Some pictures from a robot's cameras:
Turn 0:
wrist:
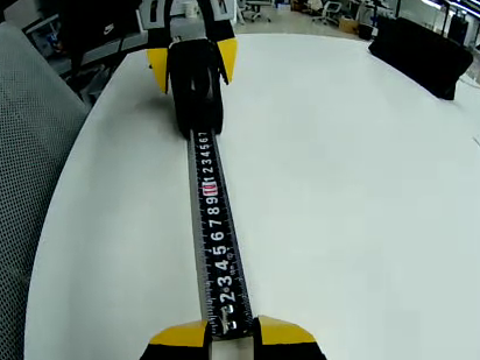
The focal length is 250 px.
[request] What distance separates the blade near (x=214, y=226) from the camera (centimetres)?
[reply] Approximately 15.7 cm
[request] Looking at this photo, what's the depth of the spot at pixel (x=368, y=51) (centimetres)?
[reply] Approximately 49.4 cm
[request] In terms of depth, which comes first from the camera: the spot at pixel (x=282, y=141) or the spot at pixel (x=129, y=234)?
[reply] The spot at pixel (x=129, y=234)
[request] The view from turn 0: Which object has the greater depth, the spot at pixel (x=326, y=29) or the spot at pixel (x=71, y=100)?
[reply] The spot at pixel (x=326, y=29)
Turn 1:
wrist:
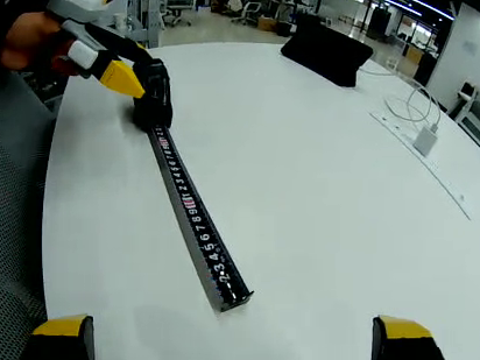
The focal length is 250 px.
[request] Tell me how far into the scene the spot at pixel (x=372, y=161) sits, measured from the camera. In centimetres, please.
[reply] Approximately 34.8 cm
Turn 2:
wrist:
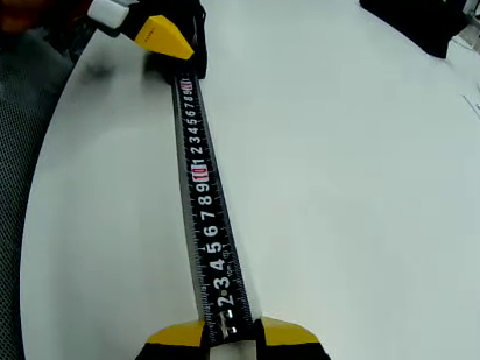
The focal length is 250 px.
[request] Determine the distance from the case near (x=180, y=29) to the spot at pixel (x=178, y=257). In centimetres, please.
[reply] Approximately 18.6 cm
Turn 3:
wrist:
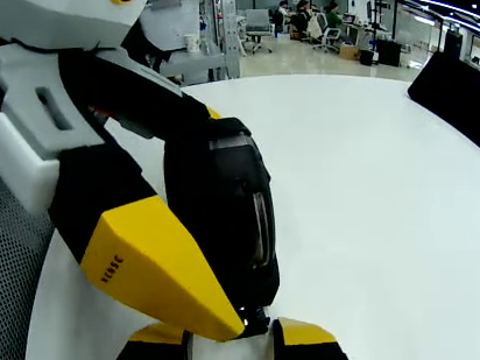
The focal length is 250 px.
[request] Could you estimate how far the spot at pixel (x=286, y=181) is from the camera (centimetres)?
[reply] Approximately 21.2 cm
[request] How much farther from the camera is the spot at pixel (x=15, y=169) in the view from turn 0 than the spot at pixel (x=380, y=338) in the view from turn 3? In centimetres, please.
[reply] 7.0 cm
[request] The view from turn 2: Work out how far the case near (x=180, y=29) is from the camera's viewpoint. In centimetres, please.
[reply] Approximately 18.5 cm
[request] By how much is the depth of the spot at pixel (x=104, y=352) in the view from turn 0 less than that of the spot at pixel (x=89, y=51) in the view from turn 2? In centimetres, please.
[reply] 18.5 cm
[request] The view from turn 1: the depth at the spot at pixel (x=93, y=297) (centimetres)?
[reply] Approximately 15.8 cm
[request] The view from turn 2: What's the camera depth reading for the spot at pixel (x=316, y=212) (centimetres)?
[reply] Approximately 15.7 cm
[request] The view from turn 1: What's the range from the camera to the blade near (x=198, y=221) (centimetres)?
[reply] Approximately 21.3 cm
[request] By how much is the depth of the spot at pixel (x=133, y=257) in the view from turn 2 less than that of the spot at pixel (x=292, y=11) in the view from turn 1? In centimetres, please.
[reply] 384.2 cm
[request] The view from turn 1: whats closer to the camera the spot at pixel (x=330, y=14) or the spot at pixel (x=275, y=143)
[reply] The spot at pixel (x=275, y=143)
